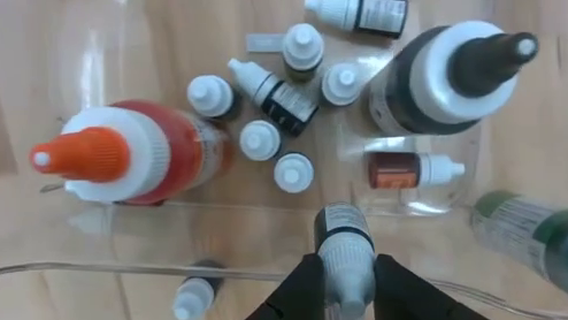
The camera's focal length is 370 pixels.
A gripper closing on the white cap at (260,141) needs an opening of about 0.018 meters.
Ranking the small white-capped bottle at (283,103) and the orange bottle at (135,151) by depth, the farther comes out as the small white-capped bottle.
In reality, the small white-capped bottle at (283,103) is 0.016 meters wide.
